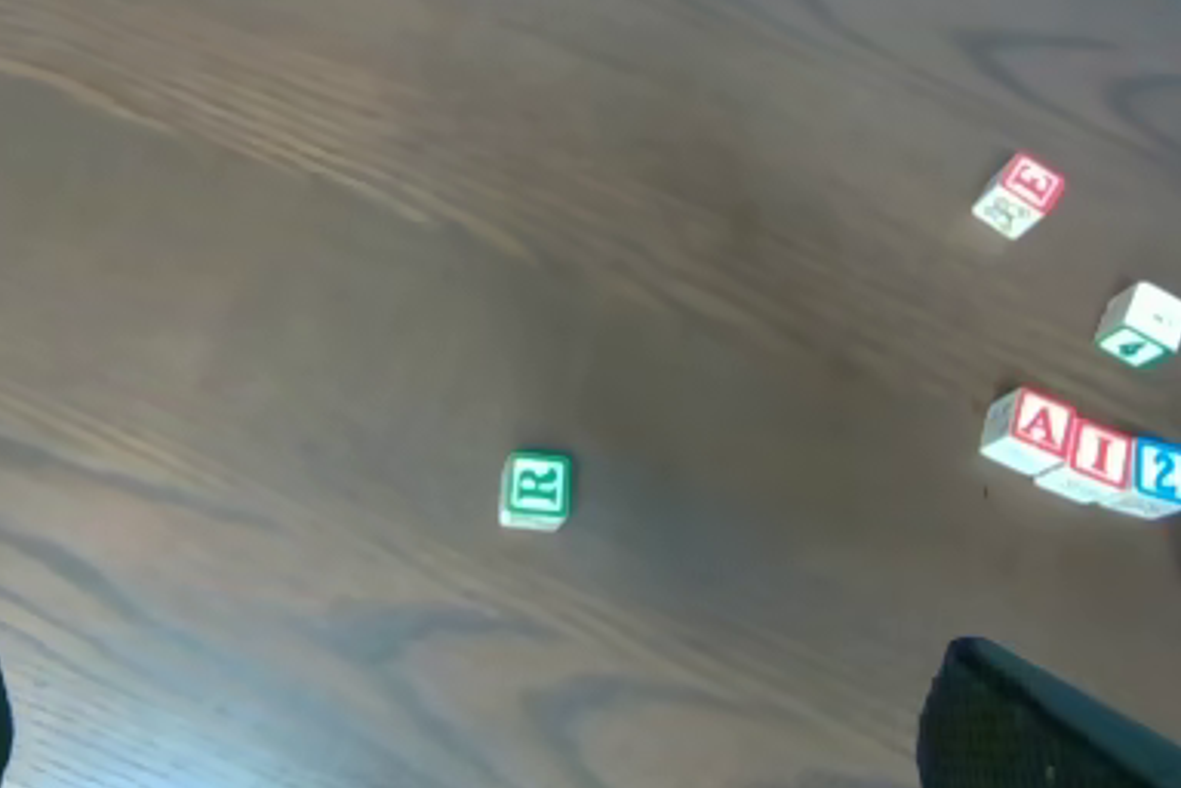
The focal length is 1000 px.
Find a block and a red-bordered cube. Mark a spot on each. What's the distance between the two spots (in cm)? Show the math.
Block: at (1025, 426), depth ~ 49.4 cm
Red-bordered cube: at (1096, 475), depth ~ 48.7 cm
Offset in the image plane ~ 3.9 cm
Depth offset = 49.4 - 48.7 = 0.7 cm
Distance = sqrt(offset in the image plane**2 + depth offset**2) = sqrt(3.9**2 + 0.7**2) = 4.0 cm
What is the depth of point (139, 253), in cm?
54.0
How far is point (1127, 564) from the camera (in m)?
0.50
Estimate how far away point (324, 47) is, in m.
0.59
